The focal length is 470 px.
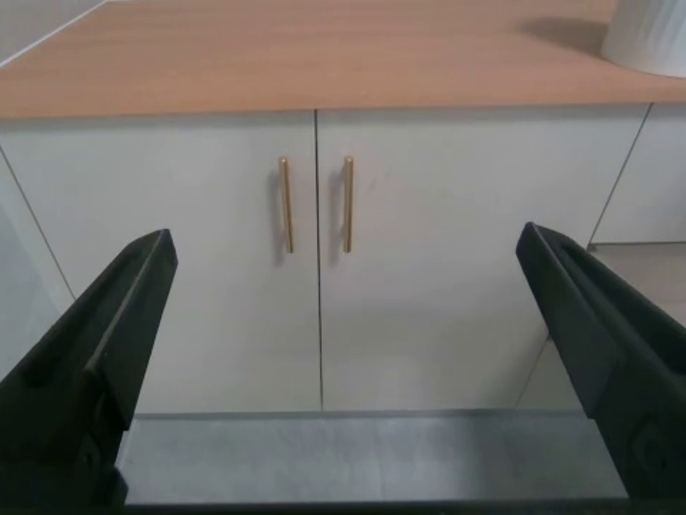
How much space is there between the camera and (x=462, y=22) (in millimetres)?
786

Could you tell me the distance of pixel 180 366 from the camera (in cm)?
85.4

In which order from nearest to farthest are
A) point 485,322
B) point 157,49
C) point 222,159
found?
point 222,159, point 157,49, point 485,322

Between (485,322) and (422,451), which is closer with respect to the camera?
(485,322)

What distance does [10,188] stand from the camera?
599 millimetres

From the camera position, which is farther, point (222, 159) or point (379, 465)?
point (379, 465)

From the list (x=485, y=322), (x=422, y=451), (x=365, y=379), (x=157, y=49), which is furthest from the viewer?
(x=422, y=451)

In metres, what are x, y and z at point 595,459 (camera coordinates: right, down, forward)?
(0.545, 0.439, 1.022)

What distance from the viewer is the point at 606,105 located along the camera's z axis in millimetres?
584

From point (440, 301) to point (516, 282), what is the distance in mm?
121

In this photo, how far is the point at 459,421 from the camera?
1087mm

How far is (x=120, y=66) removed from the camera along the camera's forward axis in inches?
25.00

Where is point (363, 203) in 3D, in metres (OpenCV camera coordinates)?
(0.028, -0.072, 0.650)

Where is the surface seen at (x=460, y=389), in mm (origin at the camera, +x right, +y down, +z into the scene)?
(237, 269, 949)

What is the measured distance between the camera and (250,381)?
2.946 ft

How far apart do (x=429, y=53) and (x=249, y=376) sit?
639mm

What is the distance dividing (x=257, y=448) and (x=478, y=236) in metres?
0.68

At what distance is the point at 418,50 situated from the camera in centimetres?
68.4

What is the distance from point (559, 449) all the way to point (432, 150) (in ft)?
2.61

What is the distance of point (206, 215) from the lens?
64.6 cm

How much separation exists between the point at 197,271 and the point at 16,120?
306mm

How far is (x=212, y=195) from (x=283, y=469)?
0.65 m
